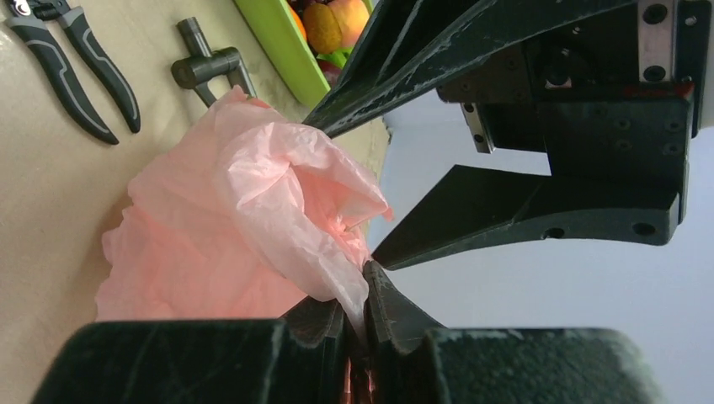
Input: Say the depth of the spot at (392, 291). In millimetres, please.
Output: Approximately 105 millimetres.
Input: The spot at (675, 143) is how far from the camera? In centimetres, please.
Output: Maybe 12.6 centimetres.
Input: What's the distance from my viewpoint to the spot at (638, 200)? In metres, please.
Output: About 0.139 metres from the camera.
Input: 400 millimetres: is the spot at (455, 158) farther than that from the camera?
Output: Yes
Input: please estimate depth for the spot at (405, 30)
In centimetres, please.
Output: Around 13.5 centimetres.
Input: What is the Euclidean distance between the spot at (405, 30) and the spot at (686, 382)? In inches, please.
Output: Best guess: 26.3 inches.
